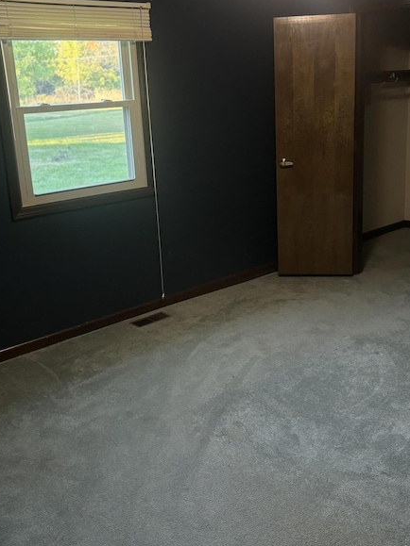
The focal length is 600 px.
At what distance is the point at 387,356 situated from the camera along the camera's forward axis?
342 centimetres

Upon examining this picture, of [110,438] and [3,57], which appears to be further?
[3,57]

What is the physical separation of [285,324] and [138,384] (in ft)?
3.69

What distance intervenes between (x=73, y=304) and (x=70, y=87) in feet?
4.47

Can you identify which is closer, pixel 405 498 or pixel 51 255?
pixel 405 498

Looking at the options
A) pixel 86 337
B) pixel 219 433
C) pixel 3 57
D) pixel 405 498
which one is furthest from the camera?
pixel 86 337

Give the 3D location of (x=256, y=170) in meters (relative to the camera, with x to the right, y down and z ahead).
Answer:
(0.41, -0.82, 4.71)

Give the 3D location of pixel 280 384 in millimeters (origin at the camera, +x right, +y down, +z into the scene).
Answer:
(395, 581, 3199)

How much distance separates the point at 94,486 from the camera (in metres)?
2.50

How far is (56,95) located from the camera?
3.60 meters

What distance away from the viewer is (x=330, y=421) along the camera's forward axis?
2836 millimetres

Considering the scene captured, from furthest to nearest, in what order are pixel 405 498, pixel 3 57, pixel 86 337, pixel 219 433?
pixel 86 337 > pixel 3 57 > pixel 219 433 > pixel 405 498

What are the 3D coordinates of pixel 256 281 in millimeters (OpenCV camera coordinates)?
(413, 65, 4817)

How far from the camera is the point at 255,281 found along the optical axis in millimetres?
4817

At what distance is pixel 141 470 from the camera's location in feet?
8.47

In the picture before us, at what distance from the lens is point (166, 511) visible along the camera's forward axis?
7.66 feet

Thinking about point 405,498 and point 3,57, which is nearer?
point 405,498

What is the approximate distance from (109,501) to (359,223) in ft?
10.3

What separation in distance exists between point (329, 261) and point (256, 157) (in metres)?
1.02

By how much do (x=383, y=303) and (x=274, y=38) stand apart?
2111 millimetres

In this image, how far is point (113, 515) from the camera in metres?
2.33

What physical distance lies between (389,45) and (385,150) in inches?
38.9

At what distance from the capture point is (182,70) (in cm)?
411
